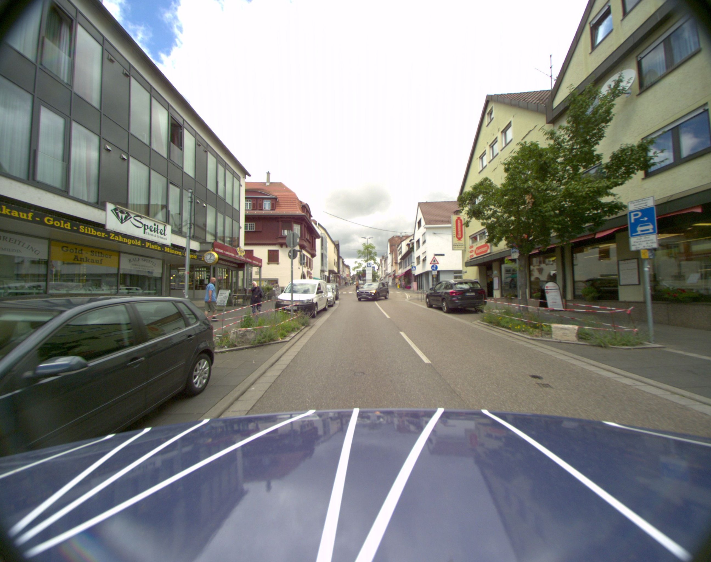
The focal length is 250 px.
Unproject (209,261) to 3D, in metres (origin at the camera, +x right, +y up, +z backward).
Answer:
(-7.84, 1.20, -13.31)

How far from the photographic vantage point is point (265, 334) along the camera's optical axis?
22.0 ft

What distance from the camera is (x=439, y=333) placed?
8.55 metres

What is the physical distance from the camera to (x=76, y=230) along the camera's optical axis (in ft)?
24.5

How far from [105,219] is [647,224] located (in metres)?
16.3

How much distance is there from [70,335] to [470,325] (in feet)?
34.4

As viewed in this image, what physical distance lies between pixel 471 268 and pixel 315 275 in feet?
99.9

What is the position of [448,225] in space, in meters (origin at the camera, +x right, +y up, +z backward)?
(11.89, 7.61, -32.61)

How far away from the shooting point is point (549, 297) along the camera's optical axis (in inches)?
433

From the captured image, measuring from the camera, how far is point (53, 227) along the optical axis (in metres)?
6.96

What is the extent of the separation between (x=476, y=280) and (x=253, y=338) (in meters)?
17.6

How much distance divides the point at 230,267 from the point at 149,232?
842cm

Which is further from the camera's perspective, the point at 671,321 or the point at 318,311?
the point at 318,311

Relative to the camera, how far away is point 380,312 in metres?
14.3

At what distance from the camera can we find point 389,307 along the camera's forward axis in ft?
58.0

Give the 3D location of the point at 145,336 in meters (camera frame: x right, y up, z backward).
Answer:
(-2.63, -0.65, -3.11)

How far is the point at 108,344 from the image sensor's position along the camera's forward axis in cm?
235

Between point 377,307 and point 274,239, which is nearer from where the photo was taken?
point 377,307

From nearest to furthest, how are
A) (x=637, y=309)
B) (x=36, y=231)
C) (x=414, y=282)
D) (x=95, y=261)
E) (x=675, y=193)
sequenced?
(x=36, y=231) → (x=675, y=193) → (x=637, y=309) → (x=95, y=261) → (x=414, y=282)

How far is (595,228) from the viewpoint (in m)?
7.12

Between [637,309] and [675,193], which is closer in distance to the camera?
[675,193]

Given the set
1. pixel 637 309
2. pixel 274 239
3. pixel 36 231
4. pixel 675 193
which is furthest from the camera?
pixel 274 239

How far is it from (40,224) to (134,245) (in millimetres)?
2804
